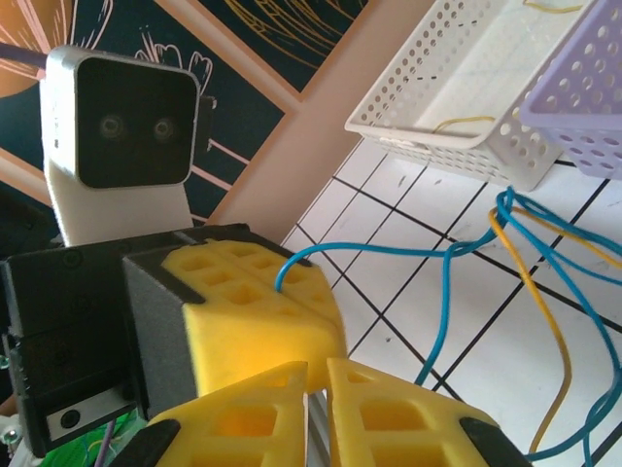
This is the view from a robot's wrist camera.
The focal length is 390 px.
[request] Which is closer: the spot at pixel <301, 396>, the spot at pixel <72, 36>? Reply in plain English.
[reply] It's the spot at pixel <301, 396>.
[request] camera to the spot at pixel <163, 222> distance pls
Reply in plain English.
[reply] 15.7 cm from the camera.
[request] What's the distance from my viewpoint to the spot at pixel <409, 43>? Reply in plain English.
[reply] 49.1 cm or so.
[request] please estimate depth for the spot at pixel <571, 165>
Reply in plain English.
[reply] Close to 30.6 cm.
